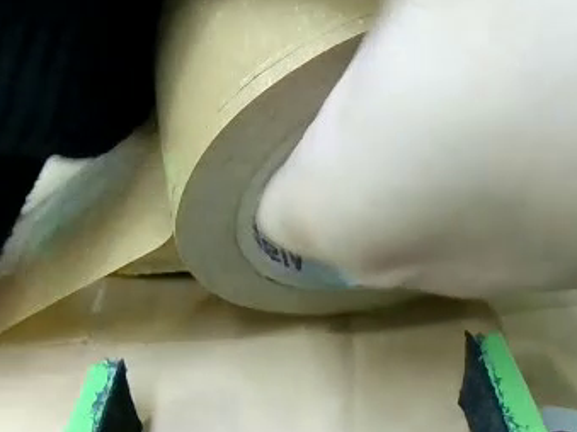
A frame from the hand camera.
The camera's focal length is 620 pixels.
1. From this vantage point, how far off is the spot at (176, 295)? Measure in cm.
17.6cm
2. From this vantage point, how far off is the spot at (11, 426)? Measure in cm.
14.8cm
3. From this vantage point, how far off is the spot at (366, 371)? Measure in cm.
14.7cm
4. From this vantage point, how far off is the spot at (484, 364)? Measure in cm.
11.9cm
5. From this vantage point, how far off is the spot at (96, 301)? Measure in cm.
18.0cm
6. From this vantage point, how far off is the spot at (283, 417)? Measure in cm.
14.4cm
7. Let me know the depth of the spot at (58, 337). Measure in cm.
17.3cm
